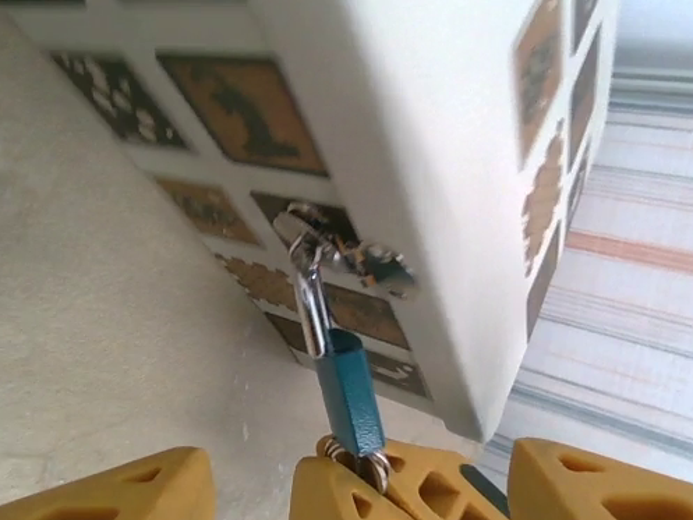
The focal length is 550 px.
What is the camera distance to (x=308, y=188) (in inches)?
4.23

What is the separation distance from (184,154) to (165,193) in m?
0.031

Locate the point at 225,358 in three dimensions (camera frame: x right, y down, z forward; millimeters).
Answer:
(-42, 35, 190)

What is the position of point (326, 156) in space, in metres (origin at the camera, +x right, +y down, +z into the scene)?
(-0.003, -0.018, 0.095)

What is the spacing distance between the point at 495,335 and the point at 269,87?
0.114 meters

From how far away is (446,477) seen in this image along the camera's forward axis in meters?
0.146

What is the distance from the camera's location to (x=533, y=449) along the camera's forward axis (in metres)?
0.085

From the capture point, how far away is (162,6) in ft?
0.272

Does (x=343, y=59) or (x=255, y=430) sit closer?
(x=343, y=59)

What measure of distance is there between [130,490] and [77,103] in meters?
0.089

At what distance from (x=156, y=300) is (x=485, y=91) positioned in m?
0.106

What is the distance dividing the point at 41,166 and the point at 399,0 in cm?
8.9

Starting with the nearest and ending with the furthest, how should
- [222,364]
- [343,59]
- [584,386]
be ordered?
[343,59]
[222,364]
[584,386]

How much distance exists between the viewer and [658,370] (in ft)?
2.164

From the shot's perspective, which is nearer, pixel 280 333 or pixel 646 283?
pixel 280 333

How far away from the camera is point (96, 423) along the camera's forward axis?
5.85 inches

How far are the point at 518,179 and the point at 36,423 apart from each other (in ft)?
0.454

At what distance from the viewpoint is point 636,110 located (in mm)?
787

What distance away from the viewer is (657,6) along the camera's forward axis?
0.721 metres

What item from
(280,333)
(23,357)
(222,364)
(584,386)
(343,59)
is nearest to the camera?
(343,59)

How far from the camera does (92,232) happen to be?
0.135 m

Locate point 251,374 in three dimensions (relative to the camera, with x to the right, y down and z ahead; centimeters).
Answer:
(-3.6, 4.3, 20.6)

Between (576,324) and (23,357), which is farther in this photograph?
(576,324)
